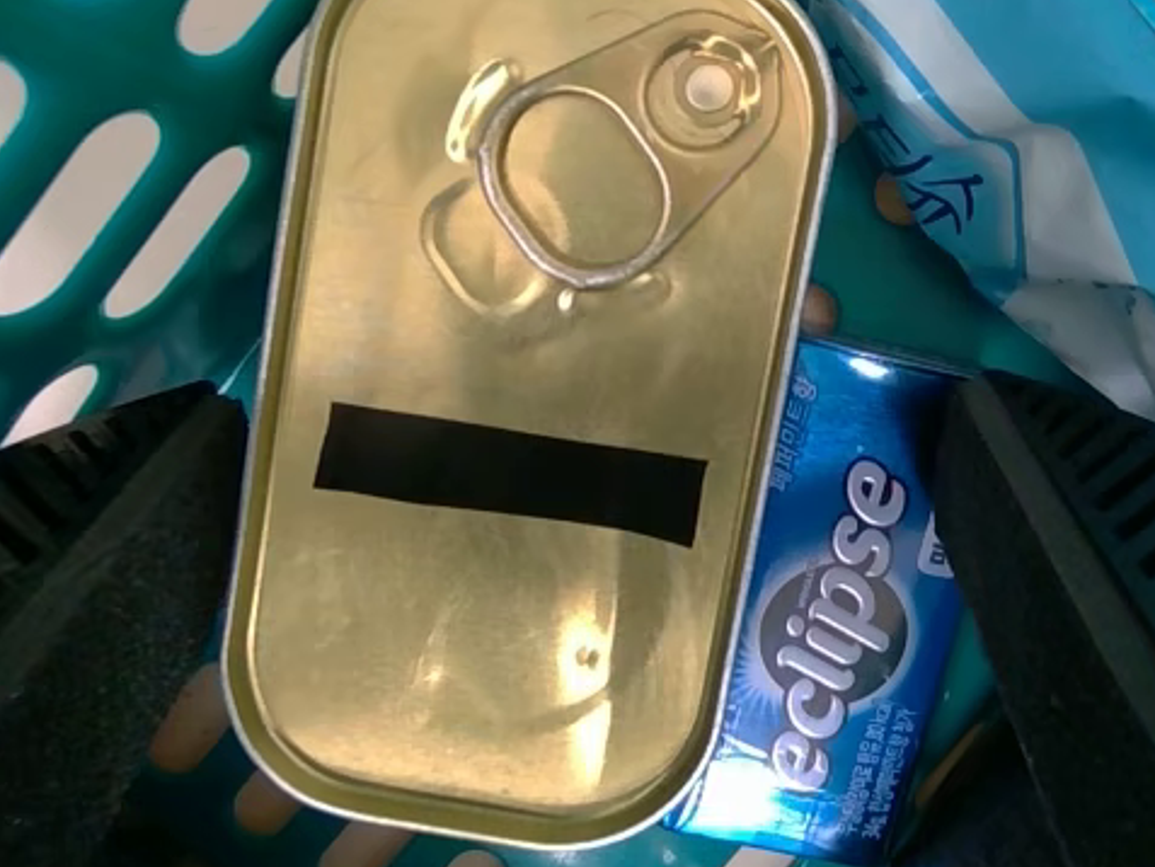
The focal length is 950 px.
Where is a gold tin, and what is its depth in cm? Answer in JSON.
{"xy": [526, 395], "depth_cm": 10.4}
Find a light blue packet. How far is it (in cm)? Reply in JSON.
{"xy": [1122, 73], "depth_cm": 11.2}
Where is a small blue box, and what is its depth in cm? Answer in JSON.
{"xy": [826, 630], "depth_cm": 13.4}
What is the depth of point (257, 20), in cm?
9.9
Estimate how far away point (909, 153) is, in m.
0.128
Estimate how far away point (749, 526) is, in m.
0.107
